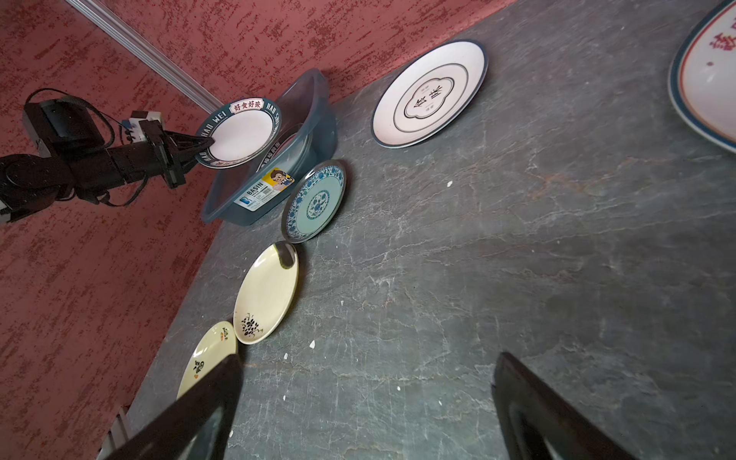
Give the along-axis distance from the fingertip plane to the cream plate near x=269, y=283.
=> 11.0 inches.
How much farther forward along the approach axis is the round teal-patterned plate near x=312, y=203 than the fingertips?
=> 14.1 inches.
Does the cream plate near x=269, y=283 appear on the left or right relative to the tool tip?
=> Left.
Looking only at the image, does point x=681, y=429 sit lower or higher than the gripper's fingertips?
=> Lower.
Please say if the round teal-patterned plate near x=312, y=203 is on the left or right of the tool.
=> Left.
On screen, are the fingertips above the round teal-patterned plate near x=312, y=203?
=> No.
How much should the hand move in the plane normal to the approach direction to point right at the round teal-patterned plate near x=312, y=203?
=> Left: 3.3 inches / down: 3.4 inches.
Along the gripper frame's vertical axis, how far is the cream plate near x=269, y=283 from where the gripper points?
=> Down: 7.3 inches.
